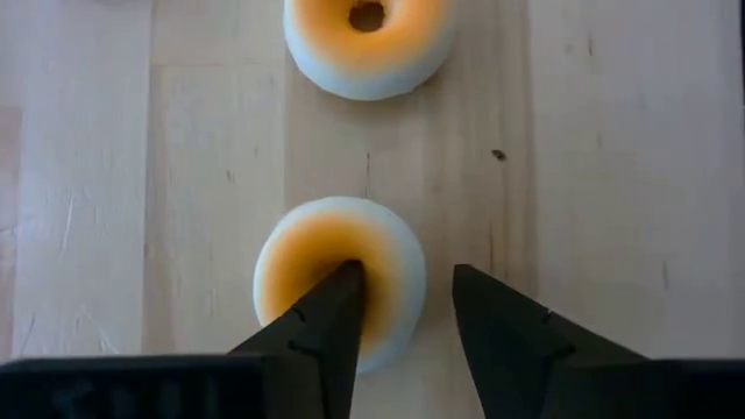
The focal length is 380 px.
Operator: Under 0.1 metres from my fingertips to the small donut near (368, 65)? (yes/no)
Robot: Yes.
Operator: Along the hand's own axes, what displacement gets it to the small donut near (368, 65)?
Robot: Left by 0.012 metres / up by 0.058 metres / forward by 0.016 metres.
